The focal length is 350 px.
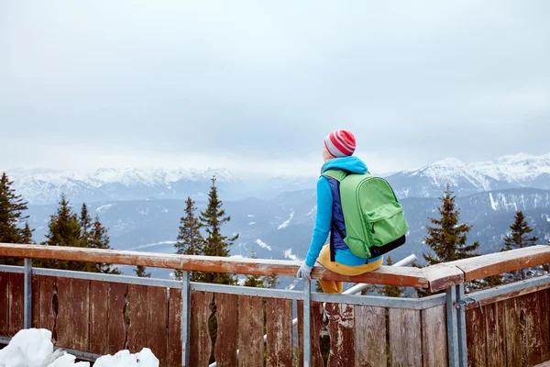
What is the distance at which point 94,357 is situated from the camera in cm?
338

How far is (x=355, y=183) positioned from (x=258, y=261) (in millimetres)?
964

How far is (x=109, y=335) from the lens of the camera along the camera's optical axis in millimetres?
3355

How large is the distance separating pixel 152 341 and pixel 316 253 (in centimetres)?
181

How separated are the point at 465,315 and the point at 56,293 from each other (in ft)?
12.4

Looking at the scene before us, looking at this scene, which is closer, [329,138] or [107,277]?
[329,138]

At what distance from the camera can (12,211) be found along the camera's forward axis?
3175 cm

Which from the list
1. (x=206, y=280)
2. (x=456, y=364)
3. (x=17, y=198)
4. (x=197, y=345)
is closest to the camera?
(x=456, y=364)

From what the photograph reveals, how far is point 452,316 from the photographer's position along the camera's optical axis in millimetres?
2521

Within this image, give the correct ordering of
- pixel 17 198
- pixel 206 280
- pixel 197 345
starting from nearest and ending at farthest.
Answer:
pixel 197 345, pixel 206 280, pixel 17 198

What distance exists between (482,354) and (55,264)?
29.4 m

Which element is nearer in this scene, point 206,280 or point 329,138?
point 329,138

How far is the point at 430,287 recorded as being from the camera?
7.55 ft

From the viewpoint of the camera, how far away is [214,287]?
3020 mm

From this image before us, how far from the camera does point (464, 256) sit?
85.2 ft

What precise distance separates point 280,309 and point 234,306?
16.3 inches

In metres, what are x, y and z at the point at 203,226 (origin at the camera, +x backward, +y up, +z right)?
(-33.88, -4.10, -6.93)

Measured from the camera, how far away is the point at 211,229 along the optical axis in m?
32.9

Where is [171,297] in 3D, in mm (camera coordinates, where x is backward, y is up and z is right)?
(-3158, -1025, -926)

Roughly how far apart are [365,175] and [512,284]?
1590 millimetres

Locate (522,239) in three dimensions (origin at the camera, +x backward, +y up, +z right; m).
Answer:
(-40.25, -6.35, 28.27)

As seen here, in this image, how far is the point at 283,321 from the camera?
112 inches
